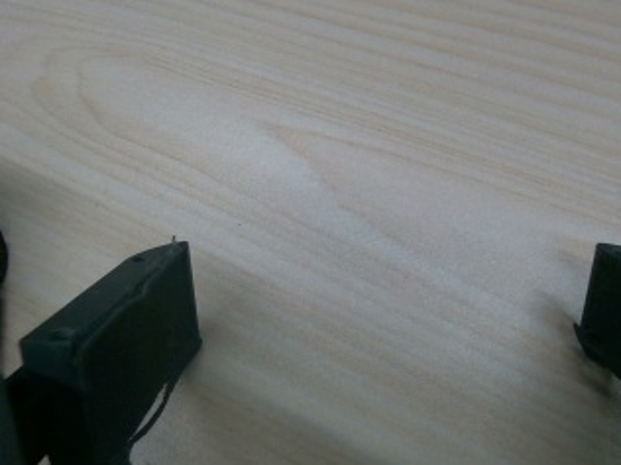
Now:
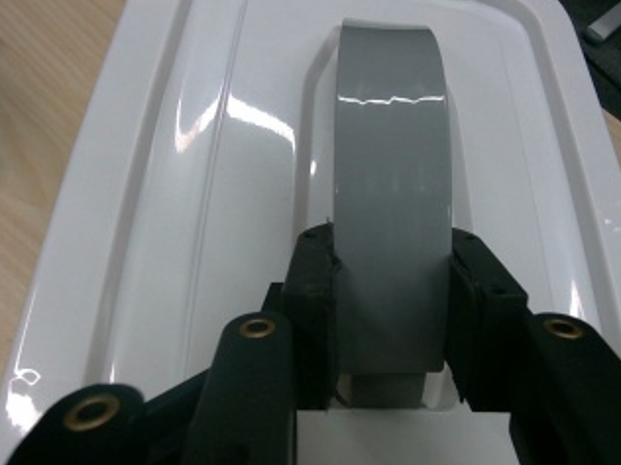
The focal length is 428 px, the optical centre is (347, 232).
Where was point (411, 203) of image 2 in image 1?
out of view
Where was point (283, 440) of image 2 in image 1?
on the gripper
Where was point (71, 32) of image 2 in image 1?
out of view
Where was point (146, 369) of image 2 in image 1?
out of view
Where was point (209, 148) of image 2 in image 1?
out of view
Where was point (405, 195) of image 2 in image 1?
out of view
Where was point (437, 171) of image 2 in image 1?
out of view
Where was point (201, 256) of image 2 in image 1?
out of view
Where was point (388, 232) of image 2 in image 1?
out of view
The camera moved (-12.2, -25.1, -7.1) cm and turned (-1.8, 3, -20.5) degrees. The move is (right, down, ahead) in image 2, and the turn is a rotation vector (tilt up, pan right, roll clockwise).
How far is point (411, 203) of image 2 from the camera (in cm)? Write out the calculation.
Same point in image 1: out of view, so can't triangulate
Depth ≈ 9.3 cm
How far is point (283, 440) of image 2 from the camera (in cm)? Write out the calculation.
Same point in image 1: it moves with the camera, so can't triangulate
Depth ≈ 4.9 cm
